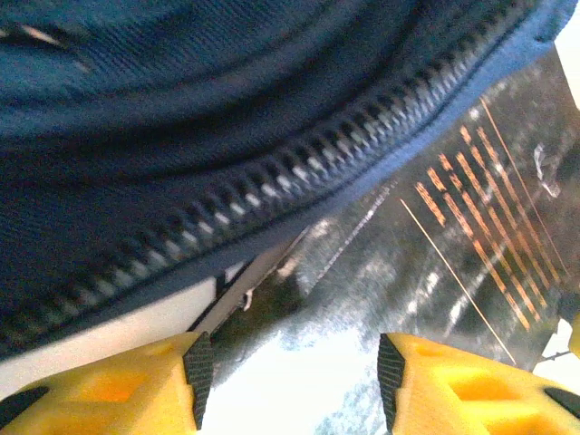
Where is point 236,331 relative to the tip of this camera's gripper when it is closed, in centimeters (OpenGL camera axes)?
(-1.7, 0.0, -1.5)

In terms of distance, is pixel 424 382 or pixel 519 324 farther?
pixel 519 324

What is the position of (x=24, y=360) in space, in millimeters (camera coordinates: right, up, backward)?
(-64, -34, -87)

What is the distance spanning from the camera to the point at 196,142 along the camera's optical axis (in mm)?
88

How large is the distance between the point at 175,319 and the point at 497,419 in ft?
0.263

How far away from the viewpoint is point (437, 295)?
0.148 meters

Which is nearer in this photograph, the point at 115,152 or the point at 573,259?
the point at 115,152

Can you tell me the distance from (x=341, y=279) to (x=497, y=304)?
9.5cm

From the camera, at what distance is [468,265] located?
6.07 inches

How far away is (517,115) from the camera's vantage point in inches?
6.14

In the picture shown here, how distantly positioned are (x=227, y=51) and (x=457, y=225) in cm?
11.2

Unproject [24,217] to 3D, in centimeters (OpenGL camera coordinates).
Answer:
(-5.8, 0.1, -7.8)

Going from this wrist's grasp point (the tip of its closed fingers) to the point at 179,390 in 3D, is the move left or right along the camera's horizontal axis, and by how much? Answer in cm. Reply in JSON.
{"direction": "left", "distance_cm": 2.3}

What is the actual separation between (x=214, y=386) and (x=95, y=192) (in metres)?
0.066

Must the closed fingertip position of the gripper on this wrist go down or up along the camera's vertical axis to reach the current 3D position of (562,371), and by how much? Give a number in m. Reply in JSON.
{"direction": "down", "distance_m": 0.054}

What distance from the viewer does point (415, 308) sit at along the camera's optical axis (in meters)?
0.142

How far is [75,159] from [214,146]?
3.1 cm

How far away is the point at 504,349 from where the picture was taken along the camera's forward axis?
0.579ft

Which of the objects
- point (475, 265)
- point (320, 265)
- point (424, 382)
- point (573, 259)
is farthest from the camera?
point (573, 259)

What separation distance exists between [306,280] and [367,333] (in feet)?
0.116

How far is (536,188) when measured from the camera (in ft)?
0.562

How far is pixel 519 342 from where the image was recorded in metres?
0.182

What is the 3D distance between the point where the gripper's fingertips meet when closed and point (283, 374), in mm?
30

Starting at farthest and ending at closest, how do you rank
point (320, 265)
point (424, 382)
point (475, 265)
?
1. point (475, 265)
2. point (320, 265)
3. point (424, 382)

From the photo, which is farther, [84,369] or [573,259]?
[573,259]

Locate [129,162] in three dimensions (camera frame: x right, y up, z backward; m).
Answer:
(-0.037, 0.013, -0.084)

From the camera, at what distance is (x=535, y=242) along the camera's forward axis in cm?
17.7
